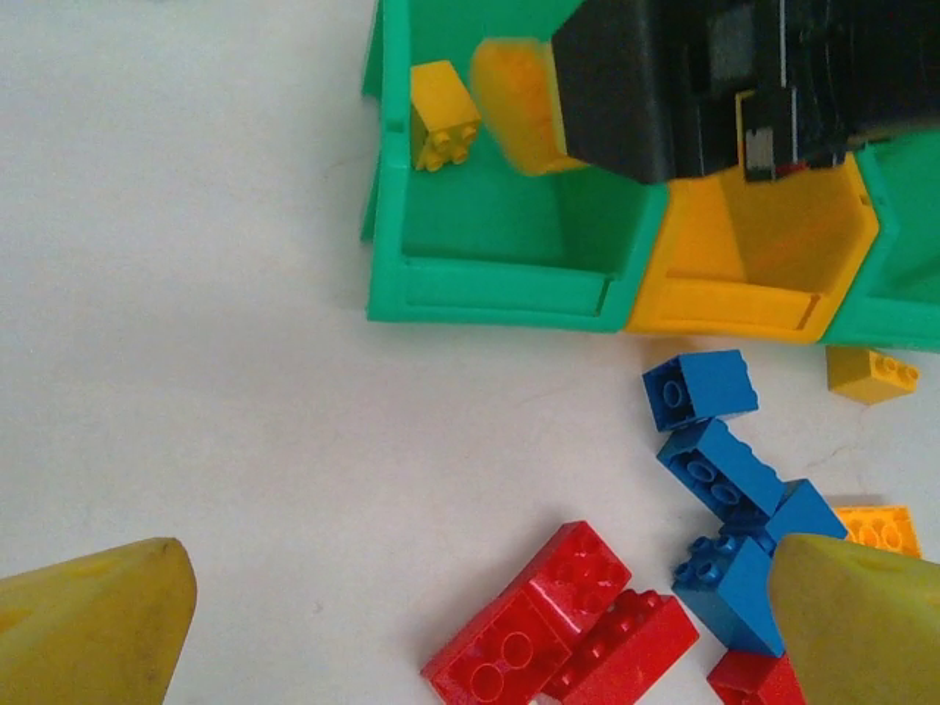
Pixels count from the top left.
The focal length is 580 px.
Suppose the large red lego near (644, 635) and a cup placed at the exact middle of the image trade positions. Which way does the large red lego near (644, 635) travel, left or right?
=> left
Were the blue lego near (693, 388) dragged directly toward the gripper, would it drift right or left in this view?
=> left
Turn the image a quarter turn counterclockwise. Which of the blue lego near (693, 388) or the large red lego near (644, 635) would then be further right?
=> the large red lego
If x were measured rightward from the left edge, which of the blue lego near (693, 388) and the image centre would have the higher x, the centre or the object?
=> the object
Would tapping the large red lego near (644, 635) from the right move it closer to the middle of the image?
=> yes
